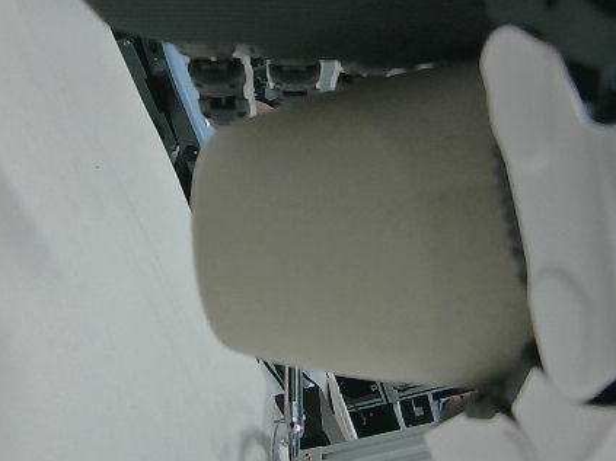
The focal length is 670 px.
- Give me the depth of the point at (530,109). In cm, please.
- about 7.8 centimeters
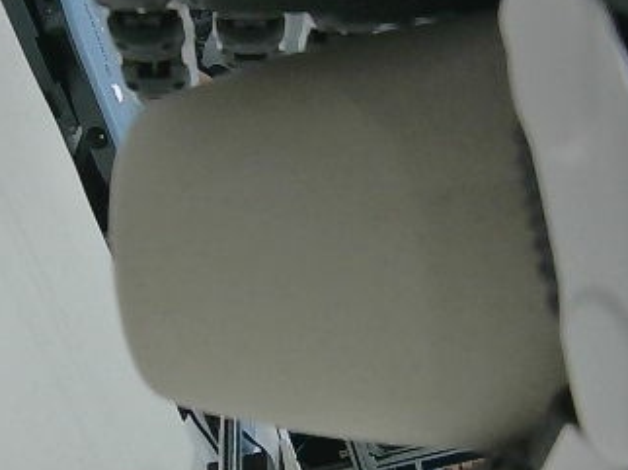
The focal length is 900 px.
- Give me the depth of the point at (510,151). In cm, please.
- about 10.2 centimeters
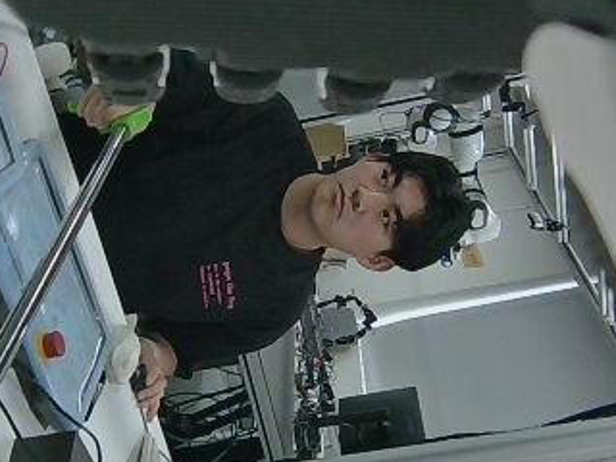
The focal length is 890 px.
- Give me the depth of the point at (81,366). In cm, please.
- about 116.2 centimeters
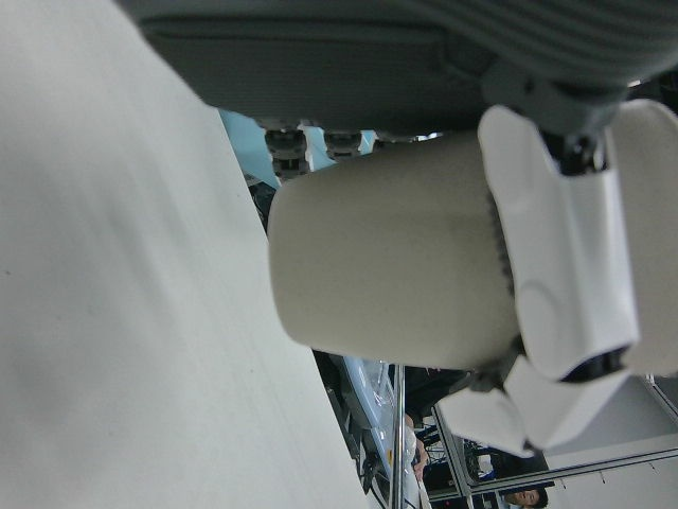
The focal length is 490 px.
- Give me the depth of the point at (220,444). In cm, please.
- about 23.7 centimeters
